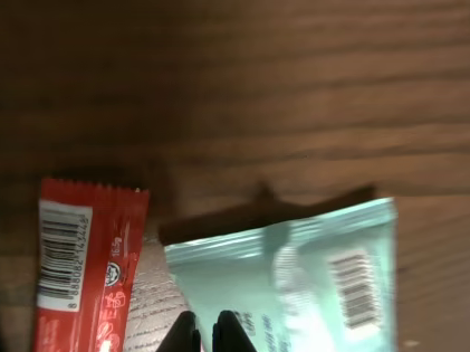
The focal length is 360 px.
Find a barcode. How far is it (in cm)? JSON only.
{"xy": [64, 218], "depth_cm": 11.2}
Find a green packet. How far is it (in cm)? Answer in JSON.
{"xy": [299, 273], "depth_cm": 12.0}
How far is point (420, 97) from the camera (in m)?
0.144
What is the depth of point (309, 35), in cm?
13.0
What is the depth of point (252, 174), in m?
0.133
